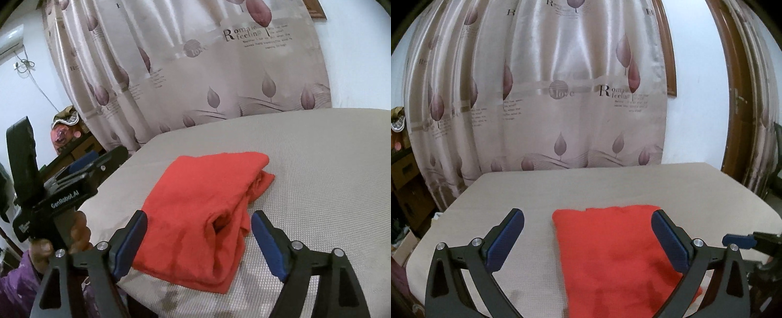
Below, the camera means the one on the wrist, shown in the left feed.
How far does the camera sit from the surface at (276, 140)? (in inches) 14.8in
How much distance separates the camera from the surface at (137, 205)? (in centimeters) 37.0cm
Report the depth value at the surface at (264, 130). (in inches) 17.2in
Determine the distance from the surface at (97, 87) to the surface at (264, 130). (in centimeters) 93.7cm
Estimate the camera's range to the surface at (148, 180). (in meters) 0.461m
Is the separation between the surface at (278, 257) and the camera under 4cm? no
